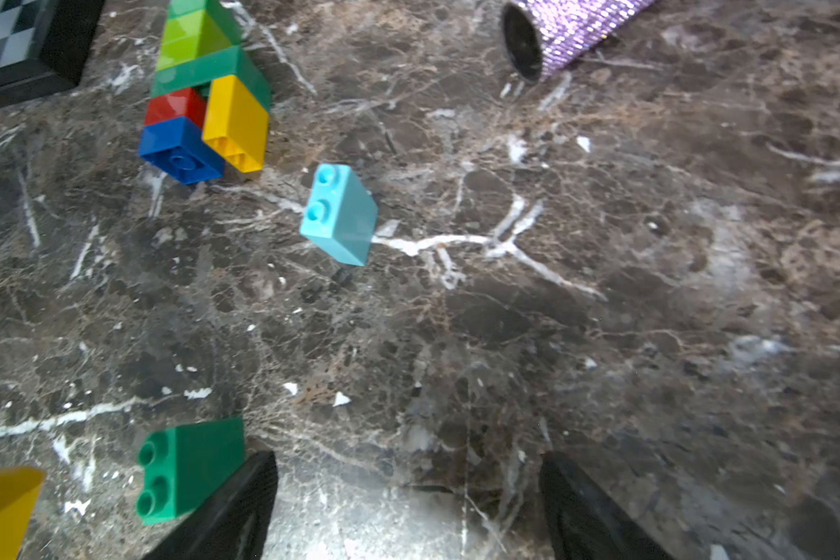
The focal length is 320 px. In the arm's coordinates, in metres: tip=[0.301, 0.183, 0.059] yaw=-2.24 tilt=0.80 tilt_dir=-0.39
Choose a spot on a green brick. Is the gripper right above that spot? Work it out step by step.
Green brick: pixel (189, 457)
Going straight down, the gripper lands at: (437, 440)
Gap right in the picture ≈ -0.099 m
Gap up in the picture ≈ -0.006 m
Picture right, in the arm's axes = (cos(yaw), sin(yaw)) = (cos(-2.24), sin(-2.24)) = (-0.620, -0.784)
Picture up, in the arm's axes = (-sin(yaw), cos(yaw)) = (0.784, -0.620)
Move = gap right * picture right + gap up * picture up = -0.099 * (-0.620, -0.784) + (-0.006) * (0.784, -0.620) = (0.057, 0.081) m
Goal = tip + move = (0.301, 0.183) + (0.057, 0.081) = (0.358, 0.264) m
Distance to move = sqrt(0.057^2 + 0.081^2) = 0.099 m
Lined up (within 0.02 m)? 0.099 >= 0.02, so no
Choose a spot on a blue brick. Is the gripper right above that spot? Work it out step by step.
Blue brick: pixel (341, 209)
Going straight down, the gripper lands at: (437, 440)
Gap right in the picture ≈ -0.033 m
Gap up in the picture ≈ 0.089 m
Picture right, in the arm's axes = (cos(yaw), sin(yaw)) = (cos(-2.24), sin(-2.24)) = (-0.620, -0.784)
Picture up, in the arm's axes = (-sin(yaw), cos(yaw)) = (0.784, -0.620)
Move = gap right * picture right + gap up * picture up = -0.033 * (-0.620, -0.784) + 0.089 * (0.784, -0.620) = (0.090, -0.029) m
Goal = tip + move = (0.301, 0.183) + (0.090, -0.029) = (0.391, 0.154) m
Distance to move = sqrt(0.090^2 + (-0.029)^2) = 0.095 m
Lined up (within 0.02 m)? 0.095 >= 0.02, so no
